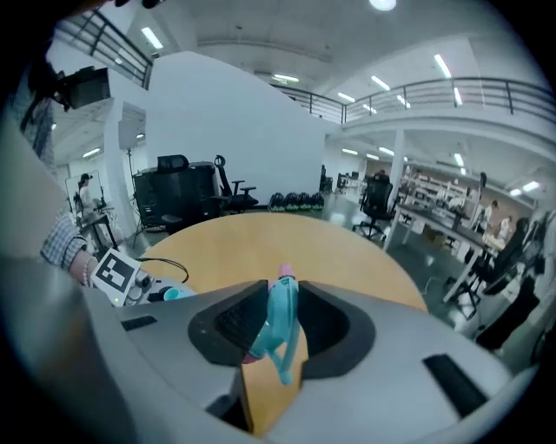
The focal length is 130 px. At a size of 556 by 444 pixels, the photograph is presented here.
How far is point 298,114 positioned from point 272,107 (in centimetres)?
61.6

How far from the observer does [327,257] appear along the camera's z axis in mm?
476

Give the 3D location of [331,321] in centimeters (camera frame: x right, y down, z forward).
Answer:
(3.1, 6.2, 6.5)

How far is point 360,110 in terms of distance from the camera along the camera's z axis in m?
3.303

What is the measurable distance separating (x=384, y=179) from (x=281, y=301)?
9.528 feet

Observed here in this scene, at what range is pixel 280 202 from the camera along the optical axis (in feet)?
8.986

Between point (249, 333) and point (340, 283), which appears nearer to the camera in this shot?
point (249, 333)

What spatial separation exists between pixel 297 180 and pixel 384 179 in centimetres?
180.1

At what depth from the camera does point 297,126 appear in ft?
8.243

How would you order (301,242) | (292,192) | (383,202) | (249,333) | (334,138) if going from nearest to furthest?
(249,333) < (301,242) < (383,202) < (292,192) < (334,138)

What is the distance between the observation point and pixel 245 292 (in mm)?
82

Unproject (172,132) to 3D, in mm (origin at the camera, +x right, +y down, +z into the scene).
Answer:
(-1878, -1522, 1651)

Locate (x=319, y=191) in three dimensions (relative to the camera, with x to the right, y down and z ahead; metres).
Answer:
(0.982, -0.722, 3.232)

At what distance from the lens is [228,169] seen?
2.265 m

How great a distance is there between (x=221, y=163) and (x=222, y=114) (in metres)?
1.111

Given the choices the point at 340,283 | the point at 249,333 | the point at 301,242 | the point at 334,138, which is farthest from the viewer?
the point at 334,138

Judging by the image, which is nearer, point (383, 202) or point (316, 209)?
point (383, 202)

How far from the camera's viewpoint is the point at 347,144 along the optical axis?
438.6 centimetres

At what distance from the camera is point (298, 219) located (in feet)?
2.509

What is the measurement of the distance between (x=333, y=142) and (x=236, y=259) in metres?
5.316

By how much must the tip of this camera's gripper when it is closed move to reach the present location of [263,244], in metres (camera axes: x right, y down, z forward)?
(-0.062, 0.047, 0.419)

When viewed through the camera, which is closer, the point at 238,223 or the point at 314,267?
the point at 314,267

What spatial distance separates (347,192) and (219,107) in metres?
4.783

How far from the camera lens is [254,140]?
7.461ft

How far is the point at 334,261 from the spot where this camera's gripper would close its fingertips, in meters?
0.414

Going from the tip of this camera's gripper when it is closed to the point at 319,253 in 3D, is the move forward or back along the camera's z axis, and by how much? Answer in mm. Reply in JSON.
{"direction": "forward", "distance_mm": 386}

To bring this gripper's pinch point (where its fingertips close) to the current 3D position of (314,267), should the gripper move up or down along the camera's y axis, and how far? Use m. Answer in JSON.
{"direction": "down", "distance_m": 0.109}
